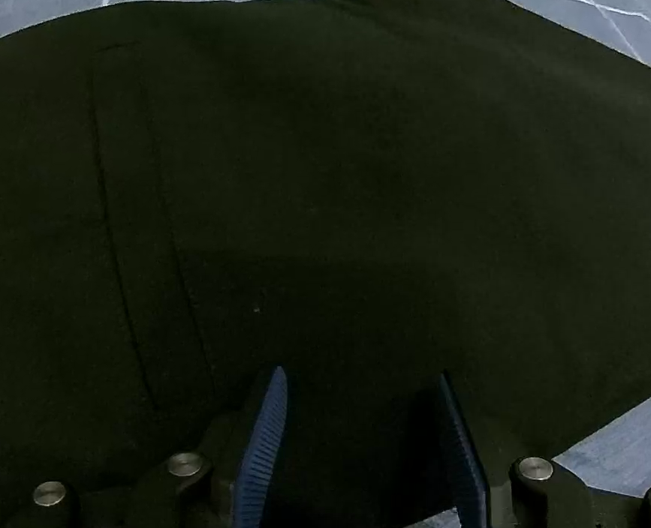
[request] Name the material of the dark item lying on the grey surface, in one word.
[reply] Fabric
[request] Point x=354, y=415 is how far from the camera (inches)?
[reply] approx. 4.7 inches
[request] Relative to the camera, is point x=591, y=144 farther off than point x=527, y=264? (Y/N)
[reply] Y
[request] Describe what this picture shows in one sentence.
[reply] A two-fingered gripper with ridged pads is held over a large piece of dark green-black fabric spread on a grey surface with pale lines.
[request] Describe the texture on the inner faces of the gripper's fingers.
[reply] Parallel ridges
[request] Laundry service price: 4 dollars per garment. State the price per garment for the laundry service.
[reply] The laundry service costs 4 dollars per garment.
